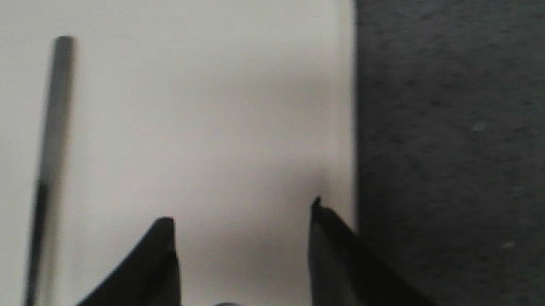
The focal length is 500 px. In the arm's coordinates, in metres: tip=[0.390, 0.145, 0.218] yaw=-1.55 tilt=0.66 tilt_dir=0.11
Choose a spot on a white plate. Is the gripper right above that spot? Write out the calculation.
White plate: at (213, 102)
Going straight down, the gripper lands at: (264, 257)
Gap right in the picture ≈ -0.022 m
Gap up in the picture ≈ 0.068 m
Picture right, in the arm's axes = (cos(yaw), sin(yaw)) = (cos(-1.55), sin(-1.55)) = (0.021, -1.000)
Picture up, in the arm's axes = (-sin(yaw), cos(yaw)) = (1.000, 0.021)
Move = gap right × picture right + gap up × picture up = -0.022 × (0.021, -1.000) + 0.068 × (1.000, 0.021) = (0.068, 0.023) m
Goal = tip + move = (0.390, 0.145) + (0.068, 0.023) = (0.458, 0.168) m
Distance to move = √(0.068² + 0.023²) = 0.072 m
Lined up (within 0.02 m)? 0.072 ≥ 0.02, so no
